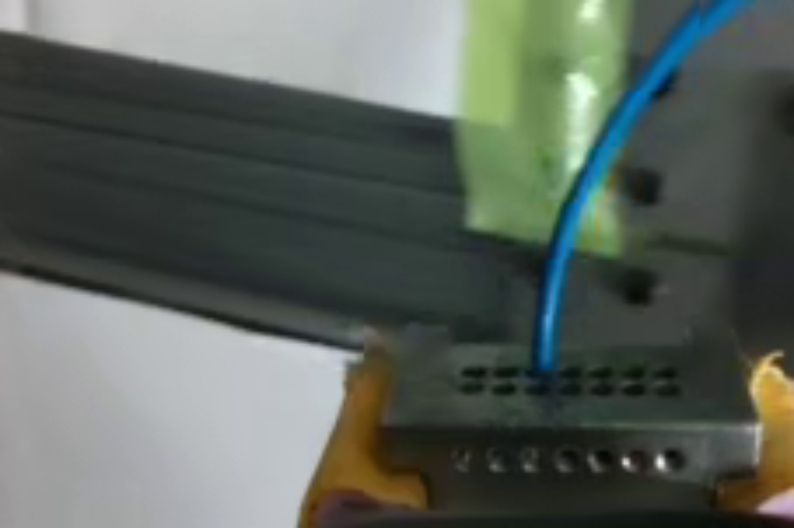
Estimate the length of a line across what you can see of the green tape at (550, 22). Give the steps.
True size ~ 4.8 cm
Opposite edges: (468, 19), (628, 28)
Apparent size = sqrt((628 - 468)**2 + (28 - 19)**2) = 160 px
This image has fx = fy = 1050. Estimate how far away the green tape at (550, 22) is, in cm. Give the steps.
Depth = focal length * true size / apparent size = 1050 * 4.8 / 160 = 31.5 cm
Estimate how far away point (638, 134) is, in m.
0.295
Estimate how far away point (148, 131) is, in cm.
37.8
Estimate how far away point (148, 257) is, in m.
0.390
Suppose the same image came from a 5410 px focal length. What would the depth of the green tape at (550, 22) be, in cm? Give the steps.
Depth = focal length * true size / apparent size = 5410 * 4.8 / 160 = 162.3 cm
